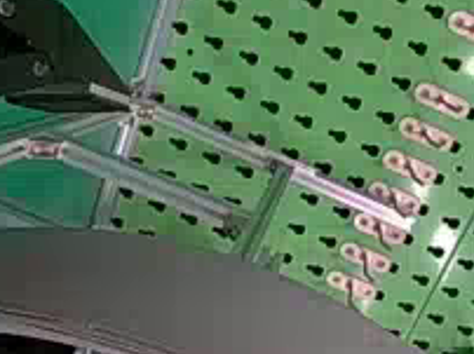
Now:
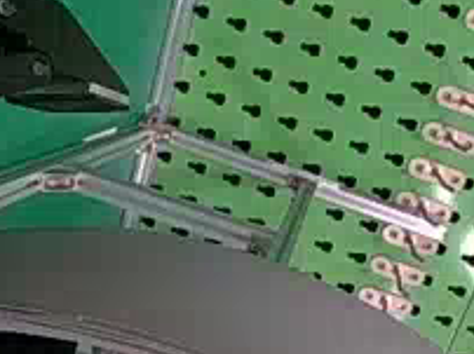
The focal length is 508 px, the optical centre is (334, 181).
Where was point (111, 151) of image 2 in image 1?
[93, 122]
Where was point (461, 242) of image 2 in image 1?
[427, 234]
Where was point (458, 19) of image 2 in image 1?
[441, 20]
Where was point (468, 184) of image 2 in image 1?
[438, 179]
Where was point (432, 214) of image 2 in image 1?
[402, 205]
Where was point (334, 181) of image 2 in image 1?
[311, 167]
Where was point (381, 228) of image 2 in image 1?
[352, 215]
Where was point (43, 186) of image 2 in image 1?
[28, 152]
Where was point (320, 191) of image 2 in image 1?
[296, 175]
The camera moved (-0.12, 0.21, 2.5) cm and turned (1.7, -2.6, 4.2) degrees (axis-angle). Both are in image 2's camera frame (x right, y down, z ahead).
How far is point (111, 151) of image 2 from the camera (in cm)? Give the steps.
Same point in image 1: (93, 122)
Lens distortion: small
With the camera's turn undone = (93, 122) rotated by (-1.7, 2.6, -4.2) degrees = (118, 155)
Disparity in x = 118 - 111 = 7 px, too small to triangulate
Estimated depth: about 56.0 cm
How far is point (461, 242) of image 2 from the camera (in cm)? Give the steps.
Same point in image 1: (427, 234)
Lens distortion: small
With the camera's turn undone = (427, 234) rotated by (-1.7, 2.6, -4.2) degrees = (456, 242)
Disparity in x = 456 - 461 = -5 px, too small to triangulate
Estimated depth: about 69.1 cm
